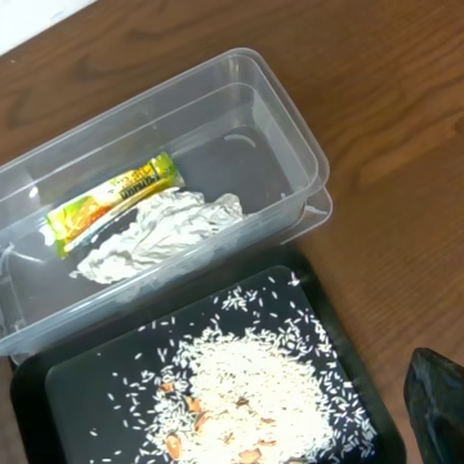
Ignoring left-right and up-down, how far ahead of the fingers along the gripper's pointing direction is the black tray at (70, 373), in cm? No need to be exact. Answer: Roughly 22 cm ahead of the tips.
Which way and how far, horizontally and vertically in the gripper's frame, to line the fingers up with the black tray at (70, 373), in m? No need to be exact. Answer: Move the gripper 0.11 m left and 0.20 m down.
